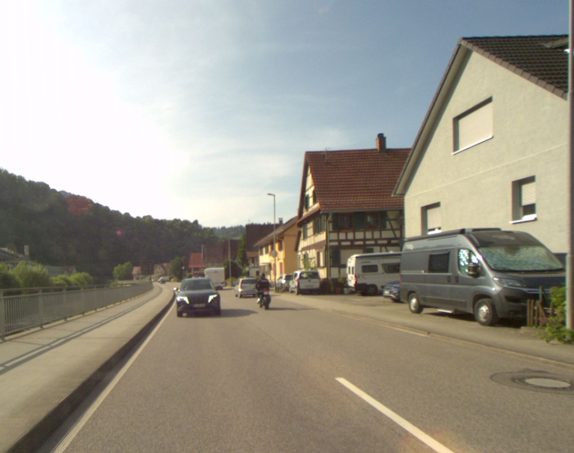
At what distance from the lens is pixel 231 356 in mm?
8752

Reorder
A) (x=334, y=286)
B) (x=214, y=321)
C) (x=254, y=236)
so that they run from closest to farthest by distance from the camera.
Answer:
(x=214, y=321) → (x=334, y=286) → (x=254, y=236)

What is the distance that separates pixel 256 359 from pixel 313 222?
87.7ft

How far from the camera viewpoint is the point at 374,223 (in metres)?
32.2

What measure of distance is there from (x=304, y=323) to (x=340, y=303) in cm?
749

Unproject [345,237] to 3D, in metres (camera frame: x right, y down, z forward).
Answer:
(3.68, 0.90, 31.52)

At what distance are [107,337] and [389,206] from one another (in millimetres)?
24762

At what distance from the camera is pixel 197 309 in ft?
54.4

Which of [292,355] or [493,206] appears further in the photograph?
[493,206]

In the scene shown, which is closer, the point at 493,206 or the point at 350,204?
the point at 493,206

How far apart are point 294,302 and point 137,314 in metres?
10.4

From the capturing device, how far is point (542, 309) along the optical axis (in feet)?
32.5

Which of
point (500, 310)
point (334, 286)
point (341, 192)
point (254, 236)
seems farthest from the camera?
point (254, 236)

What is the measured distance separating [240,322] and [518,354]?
8.97 metres

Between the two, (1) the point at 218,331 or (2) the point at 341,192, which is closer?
(1) the point at 218,331

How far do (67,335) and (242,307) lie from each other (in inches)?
504

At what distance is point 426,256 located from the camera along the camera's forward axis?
46.3 feet

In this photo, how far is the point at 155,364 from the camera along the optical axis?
25.9 ft

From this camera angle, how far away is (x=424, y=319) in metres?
14.2

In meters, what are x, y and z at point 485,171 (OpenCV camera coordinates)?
(6.14, -1.64, 16.08)

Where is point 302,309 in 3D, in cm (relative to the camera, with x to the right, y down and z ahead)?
(60, 395, 2044)

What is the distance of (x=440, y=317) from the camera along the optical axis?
606 inches

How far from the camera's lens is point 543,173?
1382 centimetres
